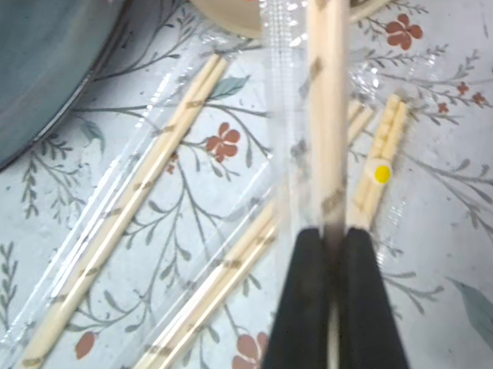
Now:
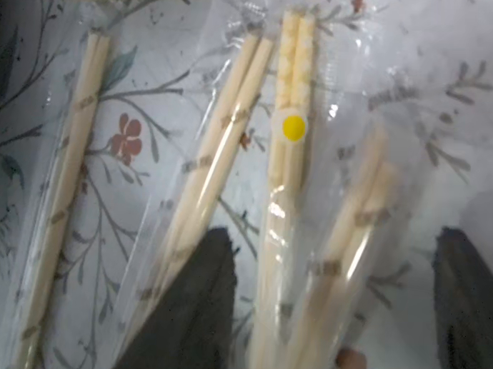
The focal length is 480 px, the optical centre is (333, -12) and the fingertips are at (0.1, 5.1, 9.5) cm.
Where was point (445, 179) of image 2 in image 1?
[479, 238]
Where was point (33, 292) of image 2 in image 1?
[101, 241]
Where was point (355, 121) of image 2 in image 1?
[422, 183]
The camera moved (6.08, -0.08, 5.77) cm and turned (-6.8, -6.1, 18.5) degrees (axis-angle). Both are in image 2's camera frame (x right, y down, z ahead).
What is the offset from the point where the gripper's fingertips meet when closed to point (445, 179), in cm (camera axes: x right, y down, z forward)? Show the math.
Match in image 1: (479, 238)
Lens distortion: small
With the camera's turn undone = (479, 238) rotated by (6.8, 6.1, -18.5) degrees = (592, 114)
Disparity in x = 592 - 445 = 147 px
Pixels from centre = 592 - 333 = 259 px
Depth = (focal length * move right - pixels from centre * move ahead) / disparity = (480 * 6.08 - 259 * 5.77) / 147 = (2918.4 - 1494.43) / 147 = 1423.97 / 147 = 9.7 cm
Right of the camera ≈ 2.3 cm
Down from the camera ≈ 3.6 cm
From the fingertips = (right, down, depth) - fingertips = (2.3, 3.6, 9.7) - (0.1, 5.1, 9.5) = (2.2, -1.5, 0.2) cm
Would closing now pinch that exact spot? maybe
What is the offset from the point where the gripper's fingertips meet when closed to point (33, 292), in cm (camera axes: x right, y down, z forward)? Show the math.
Match in image 1: (101, 241)
Lens distortion: small
With the camera's turn undone = (101, 241) rotated by (6.8, 6.1, -18.5) degrees = (245, 212)
Disparity in x = 245 - 33 = 212 px
Pixels from centre = 245 - 333 = -88 px
Depth = (focal length * move right - pixels from centre * move ahead) / disparity = (480 * 6.08 - (-88) * 5.77) / 212 = (2918.4 - (-507.76)) / 212 = 3426.16 / 212 = 16.2 cm
Right of the camera ≈ -10.2 cm
Down from the camera ≈ 9.6 cm
From the fingertips = (right, down, depth) - fingertips = (-10.2, 9.6, 16.2) - (0.1, 5.1, 9.5) = (-10.3, 4.5, 6.7) cm
Would closing now pinch that exact spot? no
